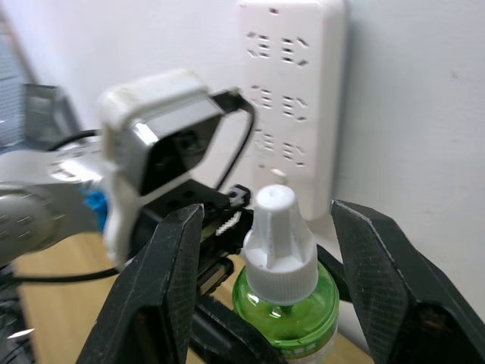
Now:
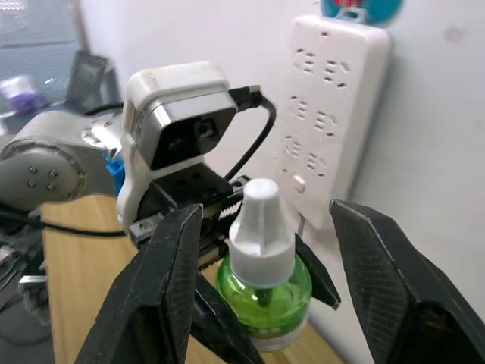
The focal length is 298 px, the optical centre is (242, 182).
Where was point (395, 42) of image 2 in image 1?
[351, 5]
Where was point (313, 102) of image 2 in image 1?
[276, 88]
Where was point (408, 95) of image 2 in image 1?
[374, 60]
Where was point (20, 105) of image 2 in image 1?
out of view
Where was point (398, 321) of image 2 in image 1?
on the gripper
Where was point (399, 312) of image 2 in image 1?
on the gripper
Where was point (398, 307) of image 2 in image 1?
on the gripper
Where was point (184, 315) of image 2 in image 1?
on the gripper
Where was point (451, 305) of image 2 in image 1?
on the gripper
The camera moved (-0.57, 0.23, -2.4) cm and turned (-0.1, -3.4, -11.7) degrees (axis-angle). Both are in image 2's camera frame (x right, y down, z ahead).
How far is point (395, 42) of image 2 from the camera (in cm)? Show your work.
Match in image 1: (351, 5)
Lens distortion: small
Corrected for the turn = (351, 5) rotated by (0.1, 3.4, 11.7) degrees = (407, 28)
Shift in y = 28 − 42 = -14 px
Pixels from centre = 28 − 182 = -154 px
Depth = (focal length × move down − pixels from centre × move ahead) ÷ shift = (298 × 0.23 − (-154) × (-2.4)) ÷ (-14) = (68.54 − 369.6) ÷ (-14) = -301.06 ÷ (-14) = 21.5 cm
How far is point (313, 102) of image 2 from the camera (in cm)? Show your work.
Match in image 1: (276, 88)
Lens distortion: small
Corrected for the turn = (276, 88) rotated by (0.1, 3.4, 11.7) degrees = (313, 97)
Shift in y = 97 − 102 = -5 px, too small to triangulate
Depth ≈ 26.2 cm
